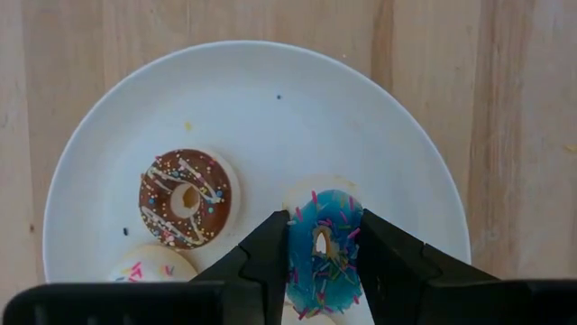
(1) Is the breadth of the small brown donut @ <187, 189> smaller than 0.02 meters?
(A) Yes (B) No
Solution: (B) No
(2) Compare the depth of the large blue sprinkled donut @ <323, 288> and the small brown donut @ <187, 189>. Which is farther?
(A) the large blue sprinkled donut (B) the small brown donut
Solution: (B) the small brown donut
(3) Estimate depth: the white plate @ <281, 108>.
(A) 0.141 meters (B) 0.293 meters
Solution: (A) 0.141 meters
